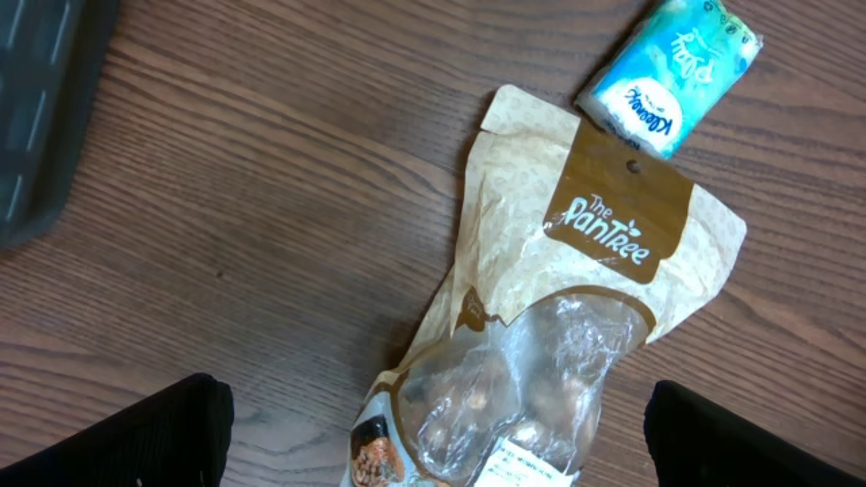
[request] On which side should I place a label so it sits over the mint-green packet seen at 686,56, right or left?
[reply] right
[request] Suppose the mint-green packet seen at 686,56 gets flicked horizontally so it leaves the picture as soon as possible. Does it go left or right?
[reply] right
